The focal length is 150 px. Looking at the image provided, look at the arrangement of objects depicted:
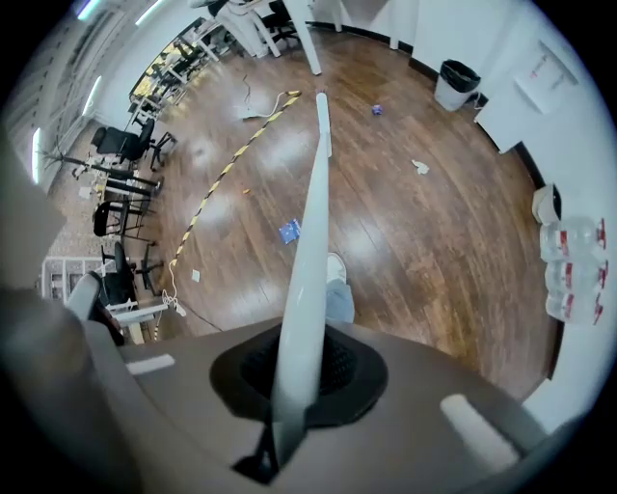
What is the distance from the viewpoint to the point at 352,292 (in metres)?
0.691

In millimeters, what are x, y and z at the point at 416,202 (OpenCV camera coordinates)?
(558, -207, 607)

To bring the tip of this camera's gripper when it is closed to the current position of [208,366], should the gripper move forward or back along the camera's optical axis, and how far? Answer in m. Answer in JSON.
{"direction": "back", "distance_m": 0.062}

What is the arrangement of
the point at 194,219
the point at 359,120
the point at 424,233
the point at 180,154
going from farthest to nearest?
1. the point at 180,154
2. the point at 194,219
3. the point at 359,120
4. the point at 424,233

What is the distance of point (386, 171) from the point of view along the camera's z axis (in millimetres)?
654

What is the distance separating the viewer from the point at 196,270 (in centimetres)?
104.8

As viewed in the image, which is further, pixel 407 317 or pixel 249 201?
pixel 249 201

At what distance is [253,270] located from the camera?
868 millimetres

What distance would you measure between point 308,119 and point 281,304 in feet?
3.906

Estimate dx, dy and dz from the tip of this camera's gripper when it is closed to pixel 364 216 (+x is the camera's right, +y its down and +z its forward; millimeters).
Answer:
(303, -187, 579)

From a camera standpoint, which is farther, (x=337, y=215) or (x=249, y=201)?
(x=249, y=201)

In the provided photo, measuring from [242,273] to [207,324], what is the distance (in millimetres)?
659

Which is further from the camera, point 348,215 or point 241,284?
point 241,284

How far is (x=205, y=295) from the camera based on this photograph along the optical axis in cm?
100.8

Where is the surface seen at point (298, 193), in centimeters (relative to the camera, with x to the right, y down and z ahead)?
(-3.9, -28.3, 79.4)

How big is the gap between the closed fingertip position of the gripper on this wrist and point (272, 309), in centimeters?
81.5

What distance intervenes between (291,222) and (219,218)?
0.588 meters

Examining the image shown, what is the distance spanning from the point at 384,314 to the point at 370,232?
1.380 ft

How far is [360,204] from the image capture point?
0.694 m

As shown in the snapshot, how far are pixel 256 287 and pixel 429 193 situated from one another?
1.103 meters

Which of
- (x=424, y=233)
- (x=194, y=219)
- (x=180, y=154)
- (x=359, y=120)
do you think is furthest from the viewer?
(x=180, y=154)

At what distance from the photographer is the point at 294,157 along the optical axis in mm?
809

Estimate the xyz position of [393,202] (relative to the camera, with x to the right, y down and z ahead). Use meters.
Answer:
(0.440, -0.206, 0.643)

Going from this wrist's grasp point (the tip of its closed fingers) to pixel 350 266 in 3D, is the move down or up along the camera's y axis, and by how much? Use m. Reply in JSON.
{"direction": "down", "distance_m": 0.062}

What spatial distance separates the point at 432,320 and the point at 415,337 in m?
0.121

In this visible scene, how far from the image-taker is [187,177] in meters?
1.163

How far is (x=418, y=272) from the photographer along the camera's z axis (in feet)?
1.958
